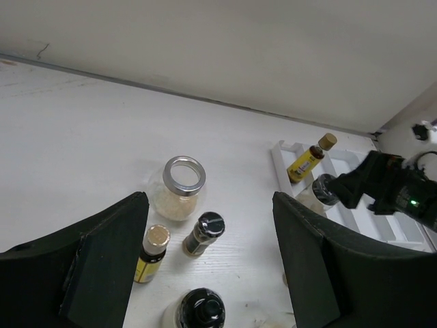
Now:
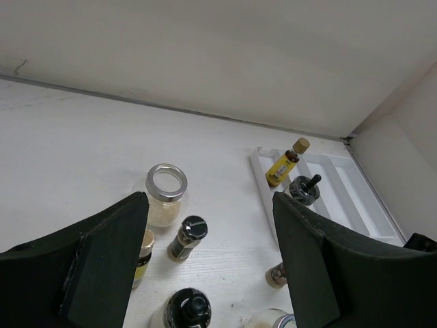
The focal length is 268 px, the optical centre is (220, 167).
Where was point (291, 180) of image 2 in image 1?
[314, 177]
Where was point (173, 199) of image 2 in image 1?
[191, 193]
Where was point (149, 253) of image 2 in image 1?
[163, 251]
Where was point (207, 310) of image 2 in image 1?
[221, 313]
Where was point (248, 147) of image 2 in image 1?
[270, 140]
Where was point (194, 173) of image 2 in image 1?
[213, 166]
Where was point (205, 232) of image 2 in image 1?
[222, 230]
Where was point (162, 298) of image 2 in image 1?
[175, 293]
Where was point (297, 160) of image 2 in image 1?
[322, 156]
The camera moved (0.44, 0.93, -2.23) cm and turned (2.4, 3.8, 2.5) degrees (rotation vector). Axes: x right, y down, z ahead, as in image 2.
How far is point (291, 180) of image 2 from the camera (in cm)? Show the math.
Match in image 1: (314, 177)
Lens distortion: small
Without the rotation = (314, 177) rotated by (-2.4, -3.8, -2.5) degrees = (295, 184)
Disparity in x = 295 - 291 = 4 px, too small to triangulate
Depth ≈ 72.3 cm
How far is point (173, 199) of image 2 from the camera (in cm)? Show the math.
Match in image 1: (191, 193)
Lens distortion: small
Without the rotation = (191, 193) rotated by (-2.4, -3.8, -2.5) degrees = (174, 206)
Disparity in y = 206 - 199 = 7 px, too small to triangulate
Depth ≈ 43.3 cm
